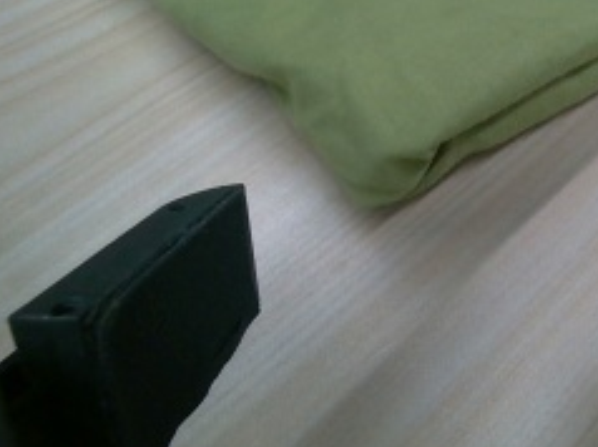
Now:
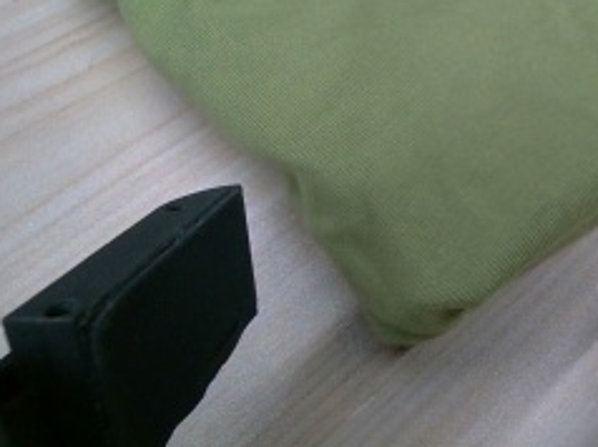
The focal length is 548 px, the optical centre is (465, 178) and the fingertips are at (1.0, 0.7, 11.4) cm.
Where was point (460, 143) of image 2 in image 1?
[412, 46]
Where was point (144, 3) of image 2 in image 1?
out of view
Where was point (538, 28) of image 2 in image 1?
out of view
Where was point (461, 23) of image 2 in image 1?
out of view
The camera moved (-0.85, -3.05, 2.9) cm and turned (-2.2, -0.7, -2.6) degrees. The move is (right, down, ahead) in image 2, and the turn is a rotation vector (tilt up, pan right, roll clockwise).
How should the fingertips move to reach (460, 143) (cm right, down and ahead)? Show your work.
Same point in image 1: (412, 46)
Lens distortion: small
Without the rotation = (412, 46) rotated by (2.2, 0.7, 2.6) degrees = (425, 22)
Parallax in y = 22 - 143 = -121 px
Pixels from centre = 22 - 178 = -156 px
Depth = (focal length * move down - pixels from centre * move ahead) / parallax = (548 * (-3.05) - (-156) * 2.9) / (-121) = (-1671.4 - (-452.4)) / (-121) = -1219 / (-121) = 10.1 cm
Right of the camera = (x - centre x) * depth / focal length = (460 - 465) * 10.1 / 548 = -0.1 cm
Down from the camera = (y - centre y) * depth / focal length = (143 - 178) * 10.1 / 548 = -0.6 cm
Offset = (right, down, depth) - fingertips = (-0.1, -0.6, 10.1) - (1.0, 0.7, 11.4) = (-1.1, -1.3, -1.3) cm
Between the fingers? maybe
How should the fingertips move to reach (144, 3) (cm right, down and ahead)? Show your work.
Same point in image 1: out of view, so can't triangulate
Depth by eye: about 12.5 cm
Right of the camera = (x - centre x) * depth / focal length = (144 - 465) * 12.5 / 548 = -7.3 cm
Down from the camera = (y - centre y) * depth / focal length = (3 - 178) * 12.5 / 548 = -4.0 cm
Offset = (right, down, depth) - fingertips = (-7.3, -4.0, 12.5) - (1.0, 0.7, 11.4) = (-8.3, -4.7, 1.1) cm
Between the fingers? no
